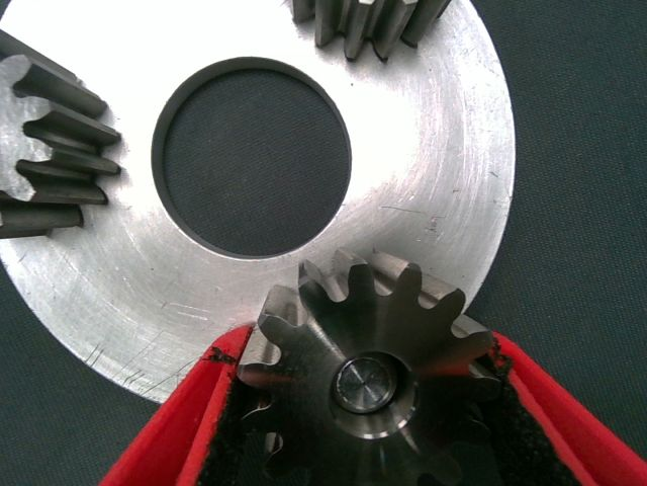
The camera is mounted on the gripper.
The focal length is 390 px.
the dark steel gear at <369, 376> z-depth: 7.3 cm.
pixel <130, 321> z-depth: 10.1 cm.
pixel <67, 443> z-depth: 10.9 cm.
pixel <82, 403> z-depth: 10.9 cm.
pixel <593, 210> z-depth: 11.3 cm.
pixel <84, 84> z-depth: 9.5 cm.
